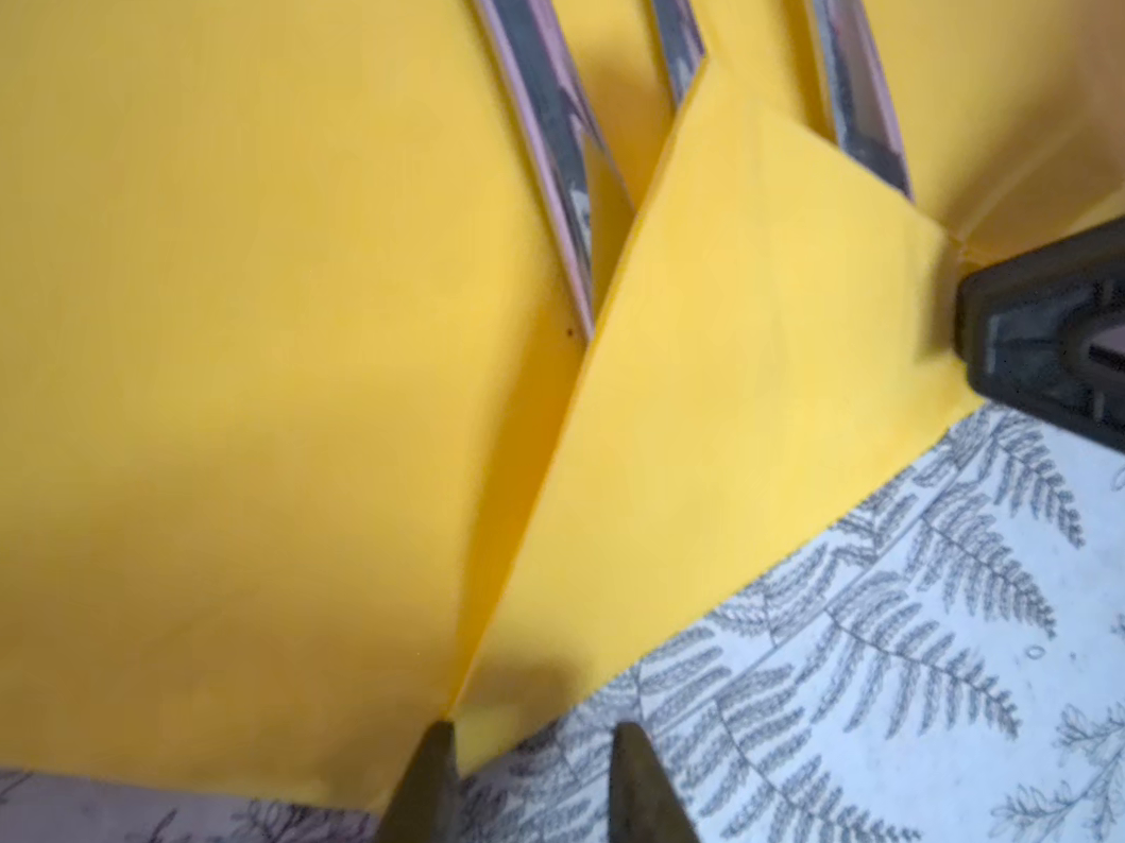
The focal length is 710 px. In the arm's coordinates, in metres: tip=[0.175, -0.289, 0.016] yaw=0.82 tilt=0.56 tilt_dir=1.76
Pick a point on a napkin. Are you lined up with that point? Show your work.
Napkin: pixel (95, 430)
Going straight down, the gripper lands at: (511, 734)
Offset right in the picture ~ -0.051 m
Offset up in the picture ~ 0.043 m
Picture right, in the arm's axes = (cos(yaw), sin(yaw)) = (cos(0.82), sin(0.82)) = (0.682, 0.731)
Picture up, in the arm's axes = (-sin(yaw), cos(yaw)) = (-0.731, 0.682)
Move = offset right * picture right + offset up * picture up = -0.051 * (0.682, 0.731) + 0.043 * (-0.731, 0.682) = (-0.066, -0.008) m
Target = tip + move = (0.175, -0.289) + (-0.066, -0.008) = (0.109, -0.297) m
Length of the move = sqrt((-0.066)**2 + (-0.008)**2) = 0.066 m
Lined up (within 0.02 m)? 0.066 >= 0.02, so no
